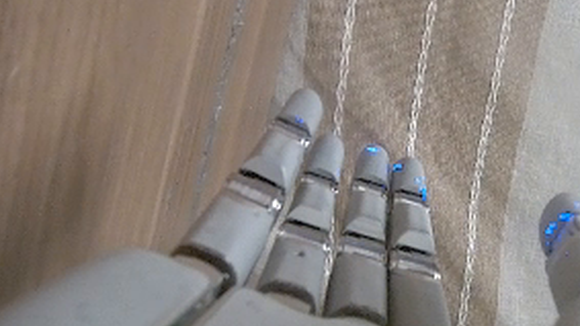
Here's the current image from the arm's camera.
What's the camera's distance to the striped curtain at (558, 29) (centimeters)? Digits only.
Answer: 56.8
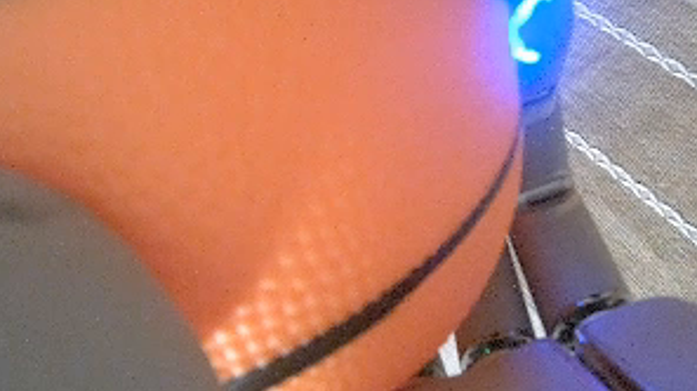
What's the camera's distance to point (658, 88) (centimeters)? Digits only.
Answer: 47.1
